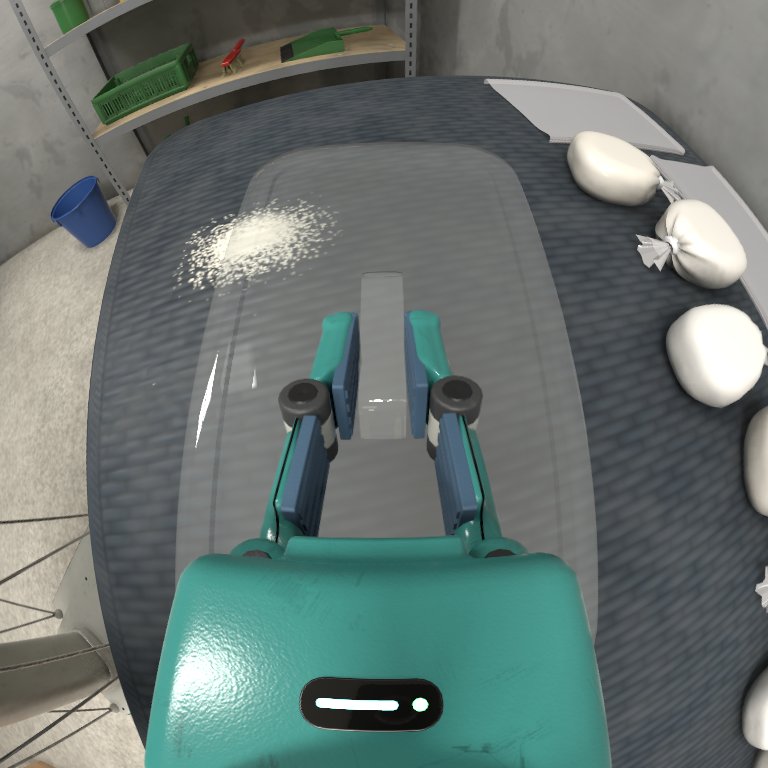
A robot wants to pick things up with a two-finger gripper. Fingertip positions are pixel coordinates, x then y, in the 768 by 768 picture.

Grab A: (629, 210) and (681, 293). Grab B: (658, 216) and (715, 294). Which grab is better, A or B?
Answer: B

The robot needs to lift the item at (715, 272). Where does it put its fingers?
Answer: [[659, 216], [716, 294]]

